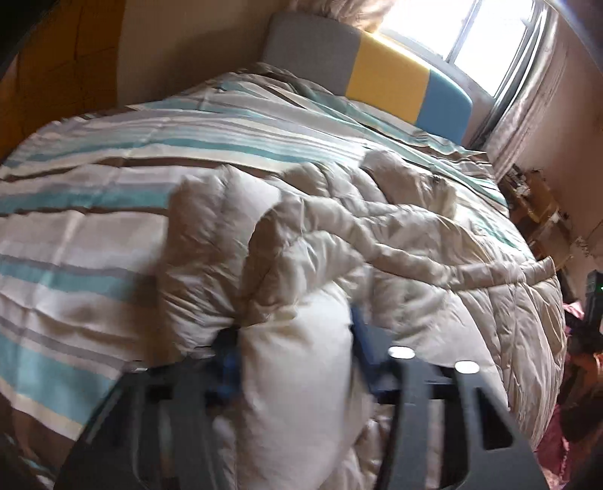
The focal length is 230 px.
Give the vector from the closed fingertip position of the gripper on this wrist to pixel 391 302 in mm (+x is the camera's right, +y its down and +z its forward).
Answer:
(57, -3, 11)

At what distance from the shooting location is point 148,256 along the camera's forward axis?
165 mm

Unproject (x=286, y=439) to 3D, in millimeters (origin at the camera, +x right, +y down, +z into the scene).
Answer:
(-6, 70, 68)

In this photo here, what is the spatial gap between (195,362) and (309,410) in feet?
0.152

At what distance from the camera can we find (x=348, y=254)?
0.133 meters

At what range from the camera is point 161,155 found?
25.0 centimetres

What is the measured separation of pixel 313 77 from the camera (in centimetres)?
75.2

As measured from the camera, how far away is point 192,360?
0.241 feet

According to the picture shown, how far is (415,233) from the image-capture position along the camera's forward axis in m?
0.175

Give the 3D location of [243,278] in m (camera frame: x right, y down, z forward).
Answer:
(-0.030, 0.013, 0.118)

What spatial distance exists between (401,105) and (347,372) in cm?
113.6

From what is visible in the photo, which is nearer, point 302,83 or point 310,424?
point 310,424

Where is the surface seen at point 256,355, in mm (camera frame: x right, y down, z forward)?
(-18, 39, 84)

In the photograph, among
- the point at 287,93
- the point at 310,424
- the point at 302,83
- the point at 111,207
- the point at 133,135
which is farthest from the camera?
the point at 302,83

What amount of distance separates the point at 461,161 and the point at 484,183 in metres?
0.158

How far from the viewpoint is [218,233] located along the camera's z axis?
0.126 metres

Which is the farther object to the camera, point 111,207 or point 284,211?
point 111,207

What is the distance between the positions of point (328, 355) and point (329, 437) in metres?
0.037

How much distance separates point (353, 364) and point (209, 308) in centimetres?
7.8

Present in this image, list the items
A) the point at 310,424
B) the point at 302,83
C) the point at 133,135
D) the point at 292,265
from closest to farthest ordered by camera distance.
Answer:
the point at 310,424 → the point at 292,265 → the point at 133,135 → the point at 302,83

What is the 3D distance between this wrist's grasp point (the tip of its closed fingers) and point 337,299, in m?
0.026

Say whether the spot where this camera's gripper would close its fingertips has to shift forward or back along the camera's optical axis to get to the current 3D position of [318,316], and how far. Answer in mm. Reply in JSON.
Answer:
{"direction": "back", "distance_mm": 30}

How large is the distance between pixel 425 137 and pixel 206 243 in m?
1.143

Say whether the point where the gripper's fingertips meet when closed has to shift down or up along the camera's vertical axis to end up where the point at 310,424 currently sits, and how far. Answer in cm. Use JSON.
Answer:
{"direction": "down", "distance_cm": 3.1}

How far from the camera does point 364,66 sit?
2.387 ft

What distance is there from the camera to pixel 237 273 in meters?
0.123
